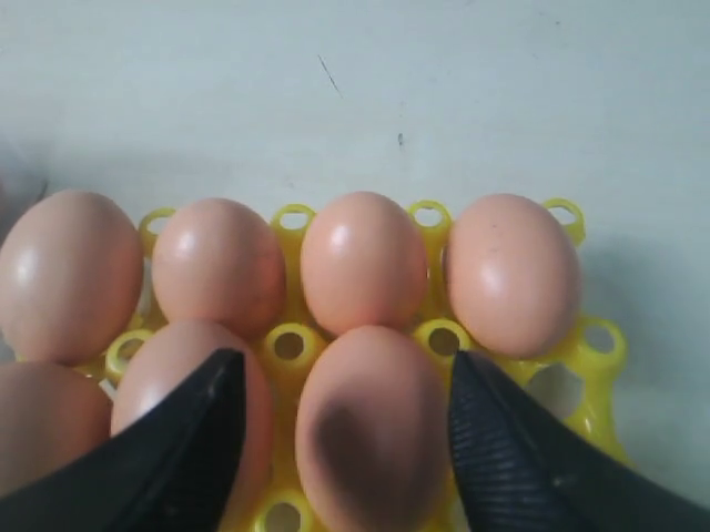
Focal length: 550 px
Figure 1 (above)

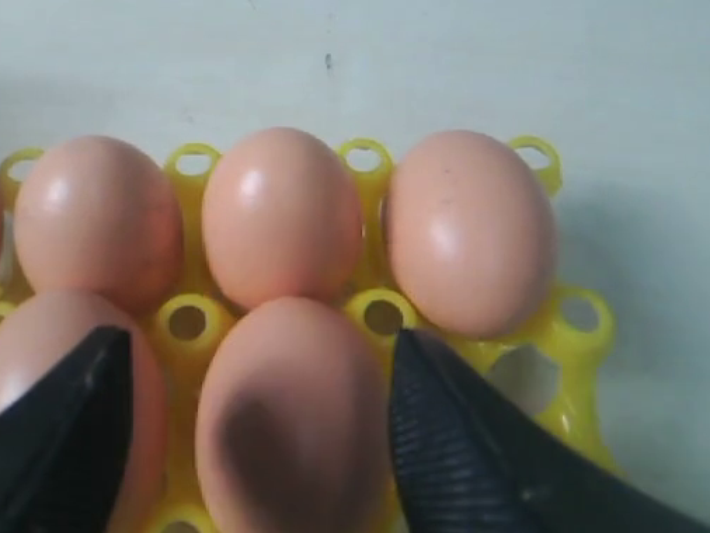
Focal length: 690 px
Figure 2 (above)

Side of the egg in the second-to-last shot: right.
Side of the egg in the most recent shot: right.
